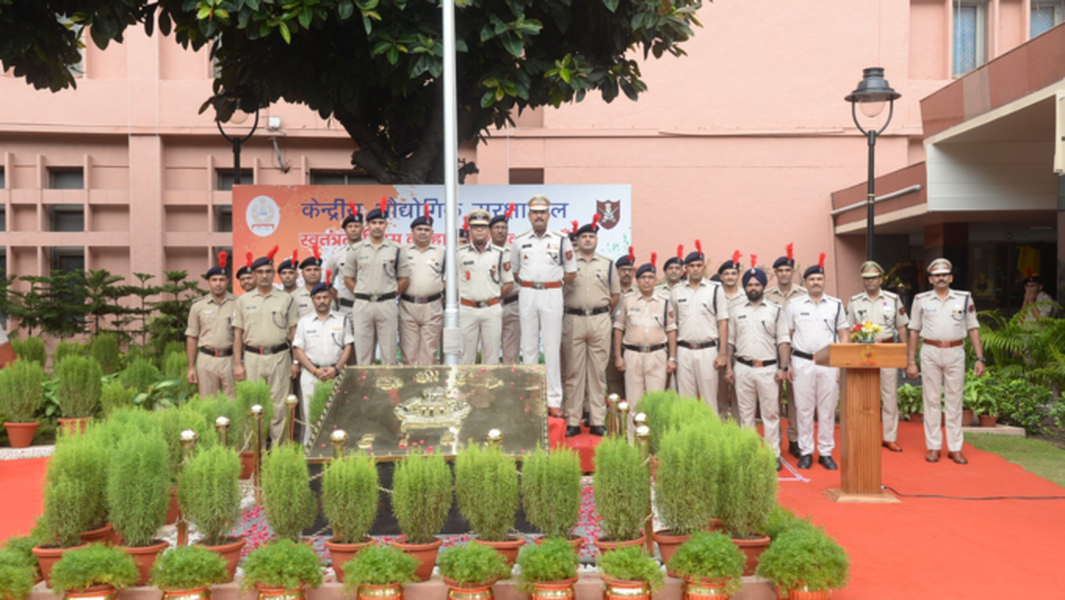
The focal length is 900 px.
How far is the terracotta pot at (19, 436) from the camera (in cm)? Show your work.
Opposite edges: (4, 424), (40, 424)
Actual span ≈ 34.7 cm
Apparent span = 40 - 4 = 36 px
Distance from the camera = focal length × actual span / apparent span = 900 × 34.7 / 36 = 867.5 cm
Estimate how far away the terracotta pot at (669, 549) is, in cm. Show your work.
Opposite edges: (671, 530), (671, 576)
Actual span ≈ 21.6 cm
Apparent span = 576 - 530 = 46 px
Distance from the camera = focal length × actual span / apparent span = 900 × 21.6 / 46 = 422.6 cm
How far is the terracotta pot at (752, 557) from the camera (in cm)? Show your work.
Opposite edges: (751, 536), (751, 575)
Actual span ≈ 18.6 cm
Apparent span = 575 - 536 = 39 px
Distance from the camera = focal length × actual span / apparent span = 900 × 18.6 / 39 = 429.2 cm
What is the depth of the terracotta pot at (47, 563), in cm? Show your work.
Opposite edges: (85, 544), (47, 587)
Actual span ≈ 26.1 cm
Apparent span = √((85 - 47)² + (587 - 544)²) = 57 px
Distance from the camera = focal length × actual span / apparent span = 900 × 26.1 / 57 = 412.1 cm
